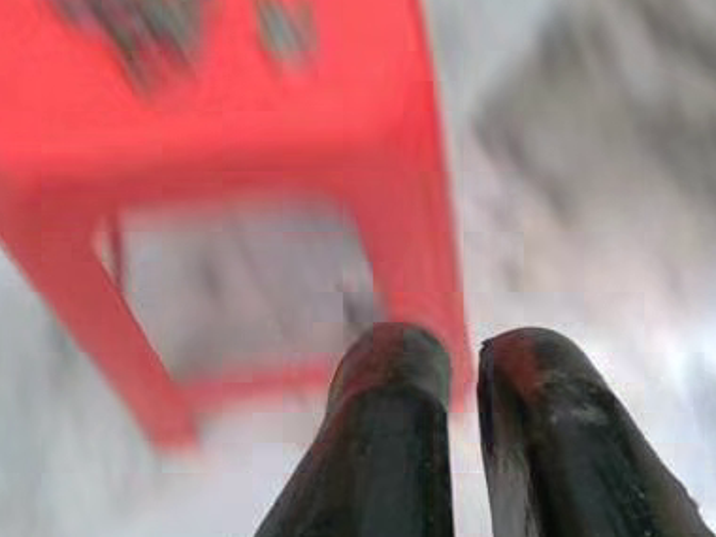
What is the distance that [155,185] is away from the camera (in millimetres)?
405

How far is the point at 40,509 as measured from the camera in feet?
2.487

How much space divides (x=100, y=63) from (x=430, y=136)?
17.8cm

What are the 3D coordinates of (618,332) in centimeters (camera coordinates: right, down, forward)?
(27.9, 6.8, 79.0)

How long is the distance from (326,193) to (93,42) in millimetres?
147

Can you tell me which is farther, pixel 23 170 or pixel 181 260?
pixel 181 260

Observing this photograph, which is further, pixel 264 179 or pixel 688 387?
pixel 688 387

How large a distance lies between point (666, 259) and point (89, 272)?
61.7 centimetres

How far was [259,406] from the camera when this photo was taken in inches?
30.94

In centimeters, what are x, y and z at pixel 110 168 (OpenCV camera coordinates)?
(-12.6, -5.0, 39.4)

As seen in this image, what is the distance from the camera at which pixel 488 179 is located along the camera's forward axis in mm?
891

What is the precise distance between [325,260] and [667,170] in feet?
1.358

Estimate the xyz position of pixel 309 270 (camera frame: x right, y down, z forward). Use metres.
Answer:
(-0.054, 0.002, 0.850)

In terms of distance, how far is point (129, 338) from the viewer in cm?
55.6

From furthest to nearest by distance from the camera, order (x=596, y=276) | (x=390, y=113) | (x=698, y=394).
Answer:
(x=596, y=276) > (x=698, y=394) > (x=390, y=113)

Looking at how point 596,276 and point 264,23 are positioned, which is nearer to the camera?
point 264,23

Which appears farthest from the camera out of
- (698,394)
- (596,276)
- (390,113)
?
(596,276)

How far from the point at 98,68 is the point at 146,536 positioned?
0.495m

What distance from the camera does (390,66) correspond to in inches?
15.52

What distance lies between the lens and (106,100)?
0.402m

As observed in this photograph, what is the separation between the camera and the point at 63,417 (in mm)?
799

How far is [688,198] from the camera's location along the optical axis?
0.854 meters

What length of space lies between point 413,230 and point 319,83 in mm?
114
